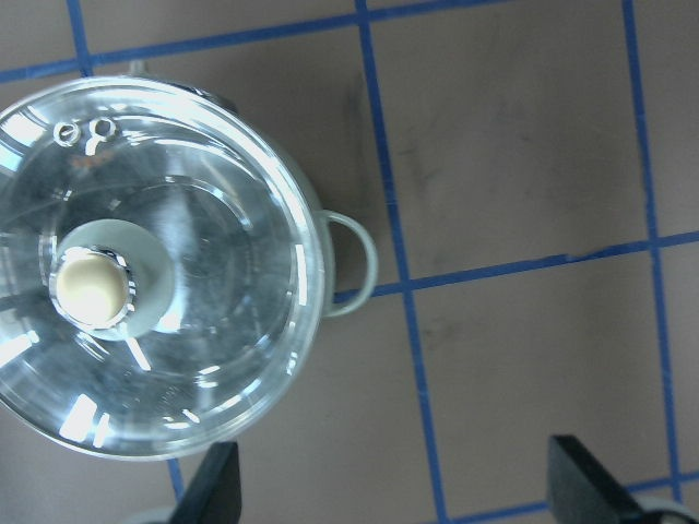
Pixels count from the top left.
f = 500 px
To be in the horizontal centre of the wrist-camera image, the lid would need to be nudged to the right.
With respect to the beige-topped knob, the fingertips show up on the right side of the frame.
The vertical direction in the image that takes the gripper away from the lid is down.
